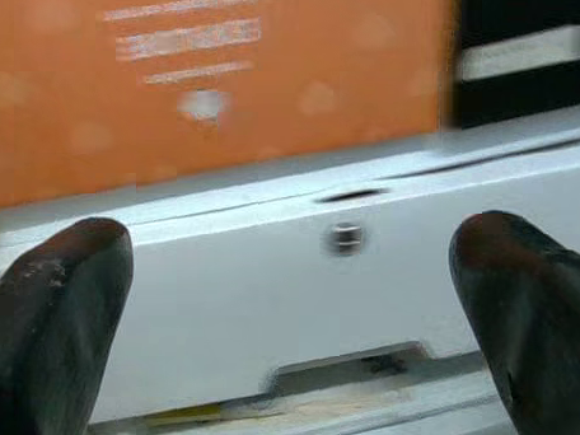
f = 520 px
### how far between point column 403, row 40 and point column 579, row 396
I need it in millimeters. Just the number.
237

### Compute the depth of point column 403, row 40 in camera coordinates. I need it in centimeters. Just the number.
27.2

